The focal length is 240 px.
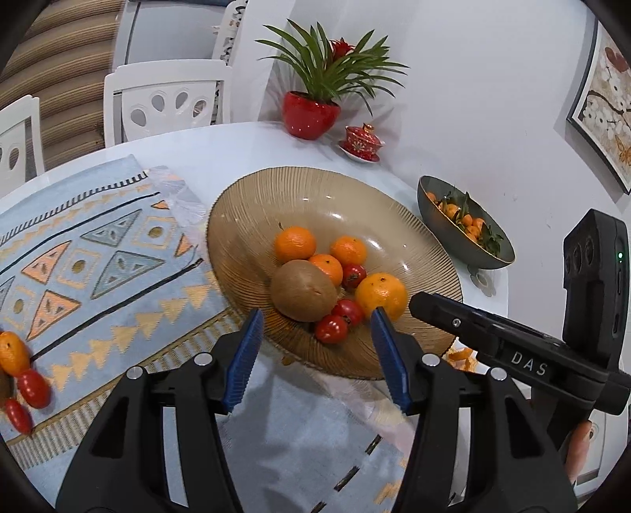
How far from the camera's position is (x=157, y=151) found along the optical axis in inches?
14.12

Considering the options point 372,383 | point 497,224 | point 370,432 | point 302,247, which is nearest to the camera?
point 370,432

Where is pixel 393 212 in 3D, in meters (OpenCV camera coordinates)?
(0.109, -0.056, 0.326)

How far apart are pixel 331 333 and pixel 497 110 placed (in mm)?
608

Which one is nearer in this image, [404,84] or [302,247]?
[302,247]

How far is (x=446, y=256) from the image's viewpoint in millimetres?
272

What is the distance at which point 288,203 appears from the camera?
300 mm

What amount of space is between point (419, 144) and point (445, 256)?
1.366 ft

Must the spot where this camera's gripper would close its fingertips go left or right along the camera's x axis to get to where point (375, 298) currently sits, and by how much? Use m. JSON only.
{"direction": "right", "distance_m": 0.058}

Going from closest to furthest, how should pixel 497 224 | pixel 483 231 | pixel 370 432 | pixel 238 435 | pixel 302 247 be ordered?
pixel 238 435
pixel 370 432
pixel 302 247
pixel 483 231
pixel 497 224

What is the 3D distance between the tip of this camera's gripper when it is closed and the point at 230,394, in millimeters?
73

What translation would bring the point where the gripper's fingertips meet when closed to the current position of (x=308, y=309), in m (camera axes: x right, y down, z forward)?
(-0.005, 0.011, 0.067)

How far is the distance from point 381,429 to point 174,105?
73.7 centimetres

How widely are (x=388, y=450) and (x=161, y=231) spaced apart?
1.006 ft

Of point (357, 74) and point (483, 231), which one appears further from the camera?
point (357, 74)

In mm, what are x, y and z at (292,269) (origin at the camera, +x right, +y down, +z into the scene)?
(-20, 14, 204)

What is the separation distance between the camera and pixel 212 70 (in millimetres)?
476

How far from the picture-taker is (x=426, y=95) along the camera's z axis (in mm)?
477

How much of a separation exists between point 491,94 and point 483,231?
34.1 cm

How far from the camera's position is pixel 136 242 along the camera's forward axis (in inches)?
8.11

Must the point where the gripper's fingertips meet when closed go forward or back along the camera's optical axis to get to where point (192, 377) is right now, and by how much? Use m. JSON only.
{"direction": "back", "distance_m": 0.068}

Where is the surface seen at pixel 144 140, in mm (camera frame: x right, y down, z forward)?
(-357, -235, 376)

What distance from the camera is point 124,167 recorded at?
11.54 inches

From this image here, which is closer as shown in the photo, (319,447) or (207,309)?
(319,447)

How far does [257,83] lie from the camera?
1.833 feet

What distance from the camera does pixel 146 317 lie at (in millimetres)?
165

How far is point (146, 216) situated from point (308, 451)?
285 millimetres
